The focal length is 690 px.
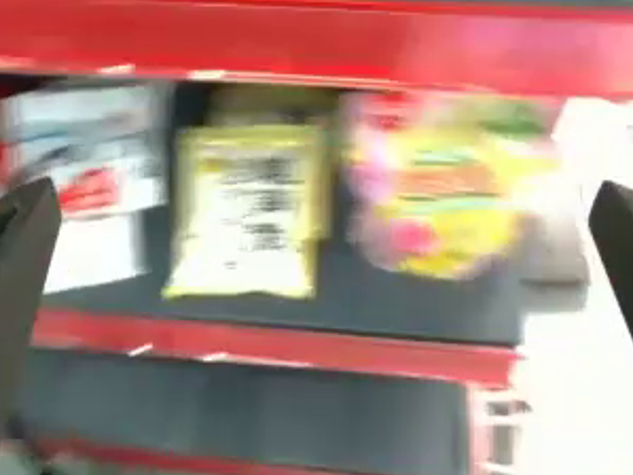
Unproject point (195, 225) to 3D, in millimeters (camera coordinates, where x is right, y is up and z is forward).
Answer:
(-122, 11, 682)

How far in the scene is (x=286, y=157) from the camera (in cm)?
70.8

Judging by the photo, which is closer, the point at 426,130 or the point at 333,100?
the point at 426,130

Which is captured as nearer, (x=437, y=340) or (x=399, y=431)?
(x=437, y=340)

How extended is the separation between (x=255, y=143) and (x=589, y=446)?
72.1cm

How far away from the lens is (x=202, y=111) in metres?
0.773

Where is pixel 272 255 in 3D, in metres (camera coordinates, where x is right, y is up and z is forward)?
(-0.045, -0.018, 0.670)

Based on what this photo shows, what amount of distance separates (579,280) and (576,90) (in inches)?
37.65

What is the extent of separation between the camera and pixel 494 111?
22.00 inches

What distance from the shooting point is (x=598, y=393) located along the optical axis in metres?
1.107

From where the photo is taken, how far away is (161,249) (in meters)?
0.695

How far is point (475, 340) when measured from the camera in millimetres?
669

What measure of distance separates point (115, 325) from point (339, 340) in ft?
0.720

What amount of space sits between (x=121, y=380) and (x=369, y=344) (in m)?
0.523

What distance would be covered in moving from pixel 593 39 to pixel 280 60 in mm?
132

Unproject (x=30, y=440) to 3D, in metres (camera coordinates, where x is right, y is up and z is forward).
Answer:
(-0.431, -0.304, 1.016)

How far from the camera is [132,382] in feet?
3.416

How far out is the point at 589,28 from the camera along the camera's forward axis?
0.295 meters

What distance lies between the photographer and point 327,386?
1.046 m

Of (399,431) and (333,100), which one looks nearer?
(333,100)

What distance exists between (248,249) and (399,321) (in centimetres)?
16.0

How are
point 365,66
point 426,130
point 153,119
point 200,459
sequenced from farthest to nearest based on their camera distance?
point 200,459 → point 153,119 → point 426,130 → point 365,66

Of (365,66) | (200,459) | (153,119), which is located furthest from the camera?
(200,459)
